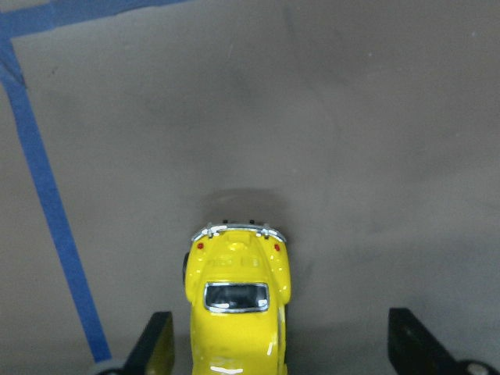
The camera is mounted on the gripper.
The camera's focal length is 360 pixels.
Compared with the fingertips, the car @ (x=237, y=269) sits off to the side by 1.7 centimetres to the left.
